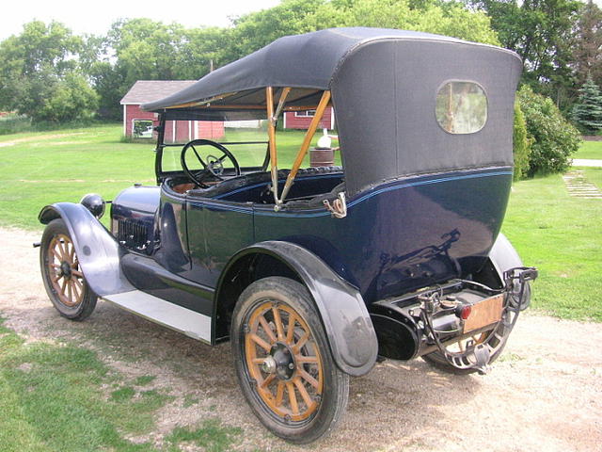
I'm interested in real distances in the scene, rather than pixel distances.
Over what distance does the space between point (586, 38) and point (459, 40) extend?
4263 centimetres

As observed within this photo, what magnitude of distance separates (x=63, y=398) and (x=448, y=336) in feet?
7.77

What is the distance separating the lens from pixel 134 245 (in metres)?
5.02

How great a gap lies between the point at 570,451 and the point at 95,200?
4.50 m

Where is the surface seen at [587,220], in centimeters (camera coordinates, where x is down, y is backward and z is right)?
(-8, -899, 464)

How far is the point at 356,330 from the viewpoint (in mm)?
2693

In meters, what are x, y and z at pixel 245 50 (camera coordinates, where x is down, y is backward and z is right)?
(-15.97, -50.50, -5.01)

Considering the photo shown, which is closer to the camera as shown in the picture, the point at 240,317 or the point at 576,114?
the point at 240,317

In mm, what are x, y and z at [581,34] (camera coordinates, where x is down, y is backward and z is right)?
(-13703, -39719, 20100)

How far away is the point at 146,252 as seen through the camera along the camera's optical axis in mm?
4727

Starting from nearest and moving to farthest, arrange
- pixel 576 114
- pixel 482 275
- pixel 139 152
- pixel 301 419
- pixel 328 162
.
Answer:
1. pixel 301 419
2. pixel 482 275
3. pixel 328 162
4. pixel 139 152
5. pixel 576 114

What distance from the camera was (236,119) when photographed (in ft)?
15.4

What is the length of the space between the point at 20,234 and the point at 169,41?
196ft

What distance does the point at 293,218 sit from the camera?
306 cm

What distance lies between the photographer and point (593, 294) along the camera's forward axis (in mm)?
5391

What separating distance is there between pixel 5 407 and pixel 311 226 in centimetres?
217

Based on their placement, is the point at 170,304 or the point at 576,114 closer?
the point at 170,304

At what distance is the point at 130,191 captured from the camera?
5422mm

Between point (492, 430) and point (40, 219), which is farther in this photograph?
point (40, 219)

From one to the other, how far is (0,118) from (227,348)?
59350 mm

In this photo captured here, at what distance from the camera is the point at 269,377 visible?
122 inches

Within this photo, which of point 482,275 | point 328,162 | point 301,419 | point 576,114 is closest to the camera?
point 301,419

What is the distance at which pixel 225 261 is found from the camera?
364 cm
